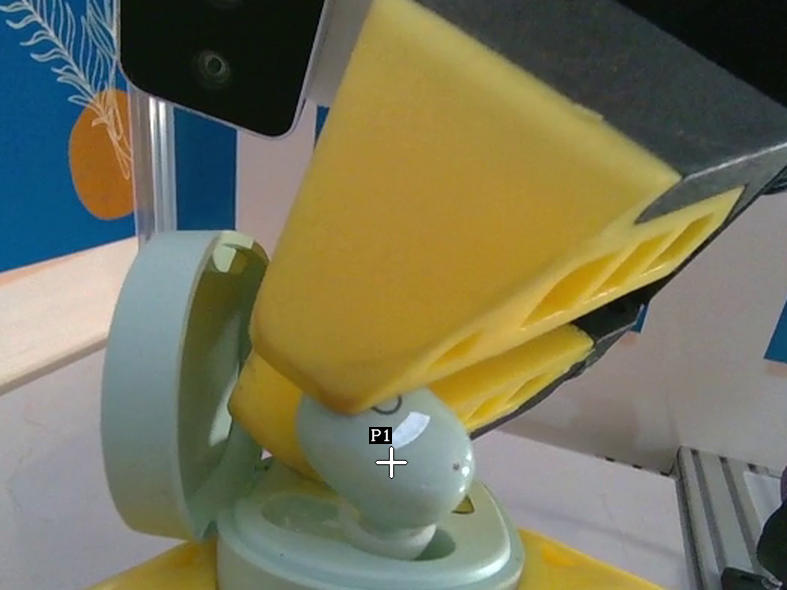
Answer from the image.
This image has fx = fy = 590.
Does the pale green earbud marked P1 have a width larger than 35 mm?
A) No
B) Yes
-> A
